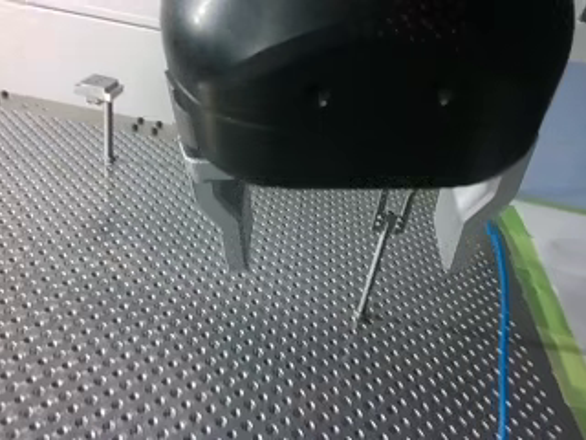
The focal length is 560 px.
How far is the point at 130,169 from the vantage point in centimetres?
75.7

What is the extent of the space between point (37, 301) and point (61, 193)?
0.201 m

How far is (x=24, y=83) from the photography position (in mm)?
1345

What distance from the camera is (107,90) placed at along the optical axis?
0.677m

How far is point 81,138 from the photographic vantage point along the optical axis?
2.654 ft

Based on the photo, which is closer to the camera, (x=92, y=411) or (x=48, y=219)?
(x=92, y=411)

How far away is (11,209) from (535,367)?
1.904 ft

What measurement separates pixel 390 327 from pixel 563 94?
88.5 cm

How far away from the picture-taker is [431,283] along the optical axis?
25.51 inches

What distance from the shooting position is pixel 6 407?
0.408m

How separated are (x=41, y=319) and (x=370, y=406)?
29.6 cm

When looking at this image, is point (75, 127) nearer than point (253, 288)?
No

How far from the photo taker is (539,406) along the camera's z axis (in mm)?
503

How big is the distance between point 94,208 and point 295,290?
0.854ft

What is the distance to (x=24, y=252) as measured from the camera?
22.29 inches

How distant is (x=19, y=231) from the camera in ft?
1.944

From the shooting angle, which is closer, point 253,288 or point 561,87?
point 253,288

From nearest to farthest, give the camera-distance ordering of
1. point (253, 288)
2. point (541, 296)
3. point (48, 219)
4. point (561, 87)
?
point (253, 288)
point (48, 219)
point (541, 296)
point (561, 87)

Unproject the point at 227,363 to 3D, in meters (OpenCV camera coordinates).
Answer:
(-0.057, 0.126, 0.483)

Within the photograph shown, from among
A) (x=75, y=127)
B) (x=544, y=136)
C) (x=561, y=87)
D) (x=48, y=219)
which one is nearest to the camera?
(x=48, y=219)

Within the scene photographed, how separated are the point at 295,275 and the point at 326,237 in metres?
0.099

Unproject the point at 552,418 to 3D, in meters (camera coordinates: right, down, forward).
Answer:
(0.233, 0.178, 0.492)

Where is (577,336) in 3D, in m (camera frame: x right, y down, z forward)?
(0.316, 0.129, 0.611)
